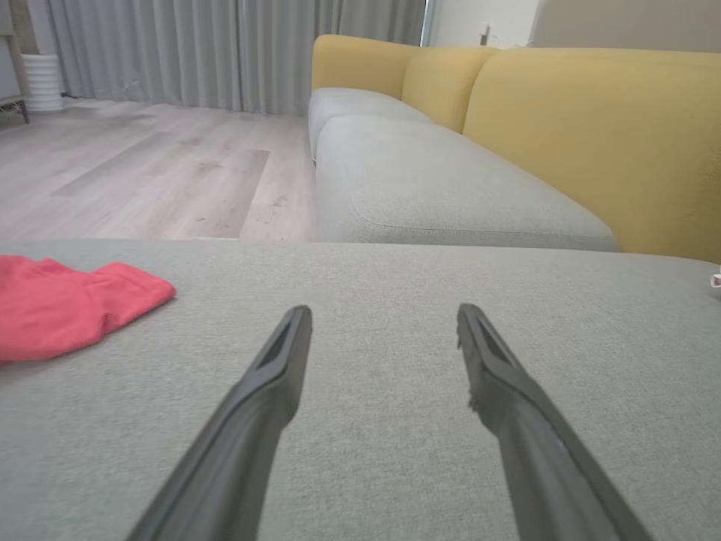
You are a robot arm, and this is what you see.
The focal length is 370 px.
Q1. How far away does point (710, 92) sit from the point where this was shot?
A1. Approximately 0.59 metres

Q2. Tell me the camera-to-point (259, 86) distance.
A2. Approximately 3.37 metres

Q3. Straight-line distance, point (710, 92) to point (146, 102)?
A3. Approximately 3.88 metres

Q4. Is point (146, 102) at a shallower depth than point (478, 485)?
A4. Nope

